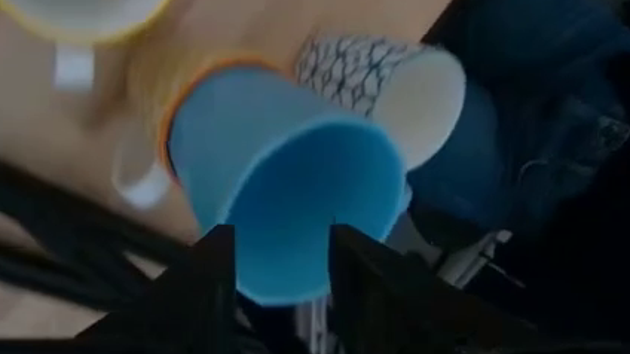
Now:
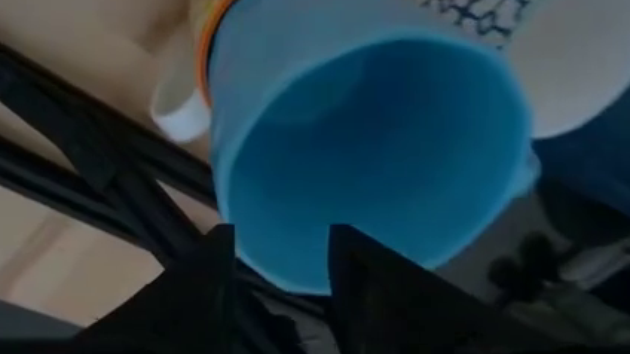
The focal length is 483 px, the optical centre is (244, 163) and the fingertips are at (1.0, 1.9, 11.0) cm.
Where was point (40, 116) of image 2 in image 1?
[4, 201]
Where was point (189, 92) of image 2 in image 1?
[147, 166]
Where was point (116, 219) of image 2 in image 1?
[72, 289]
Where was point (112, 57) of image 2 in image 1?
[63, 141]
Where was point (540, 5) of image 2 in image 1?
[391, 79]
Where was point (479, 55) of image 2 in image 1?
[369, 130]
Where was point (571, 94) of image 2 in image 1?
[420, 137]
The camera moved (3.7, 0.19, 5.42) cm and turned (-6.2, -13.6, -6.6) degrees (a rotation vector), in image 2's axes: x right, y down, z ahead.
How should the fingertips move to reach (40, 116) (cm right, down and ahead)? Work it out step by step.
Match in image 1: (4, 201)
Lens distortion: small
With the camera's turn undone = (4, 201) rotated by (6.2, 13.6, 6.6) degrees = (134, 128)
Parallax in x = 134 − 40 = 94 px
Pixels from centre = 134 − 244 = -110 px
Depth = (focal length × move right − pixels from centre × move ahead) ÷ parallax = (483 × 3.7 − (-110) × 5.42) ÷ 94 = (1787.1 − (-596.2)) ÷ 94 = 2383.3 ÷ 94 = 25.4 cm
Right of the camera = (x − centre x) × depth ÷ focal length = (40 − 244) × 25.4 ÷ 483 = -10.7 cm
Down from the camera = (y − centre y) × depth ÷ focal length = (116 − 163) × 25.4 ÷ 483 = -2.5 cm
Offset = (right, down, depth) − fingertips = (-10.7, -2.5, 25.4) − (1.0, 1.9, 11.0) = (-11.7, -4.4, 14.4) cm
Between the fingers? no
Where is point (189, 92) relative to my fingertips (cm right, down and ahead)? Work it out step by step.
Match in image 1: (147, 166)
Lens distortion: small
With the camera's turn undone = (147, 166) rotated by (6.2, 13.6, 6.6) degrees = (266, 109)
Parallax in x = 266 − 189 = 77 px
Pixels from centre = 266 − 244 = 22 px
Depth = (focal length × move right − pixels from centre × move ahead) ÷ parallax = (483 × 3.7 − 22 × 5.42) ÷ 77 = (1787.1 − 119.24) ÷ 77 = 1667.86 ÷ 77 = 21.7 cm
Right of the camera = (x − centre x) × depth ÷ focal length = (189 − 244) × 21.7 ÷ 483 = -2.5 cm
Down from the camera = (y − centre y) × depth ÷ focal length = (92 − 163) × 21.7 ÷ 483 = -3.2 cm
Offset = (right, down, depth) − fingertips = (-2.5, -3.2, 21.7) − (1.0, 1.9, 11.0) = (-3.5, -5.1, 10.7) cm
Between the fingers? no
